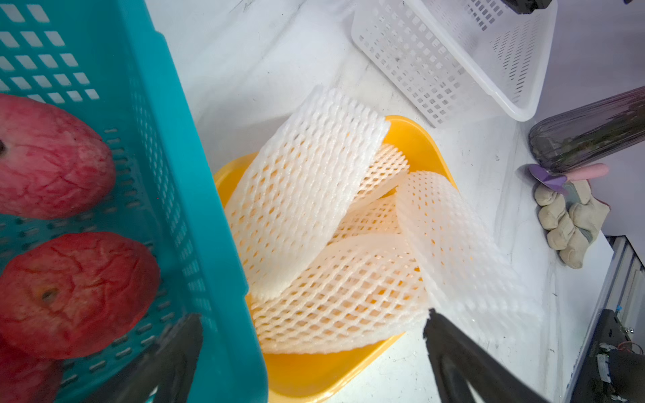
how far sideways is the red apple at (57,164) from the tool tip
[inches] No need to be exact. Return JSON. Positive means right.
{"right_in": -6}
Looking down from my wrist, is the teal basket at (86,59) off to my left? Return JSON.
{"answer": true}
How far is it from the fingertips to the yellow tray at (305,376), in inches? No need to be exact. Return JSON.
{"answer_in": 4}
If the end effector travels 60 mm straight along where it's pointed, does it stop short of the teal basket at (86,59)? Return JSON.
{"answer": true}
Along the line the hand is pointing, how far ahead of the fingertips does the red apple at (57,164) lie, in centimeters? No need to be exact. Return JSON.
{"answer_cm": 6}
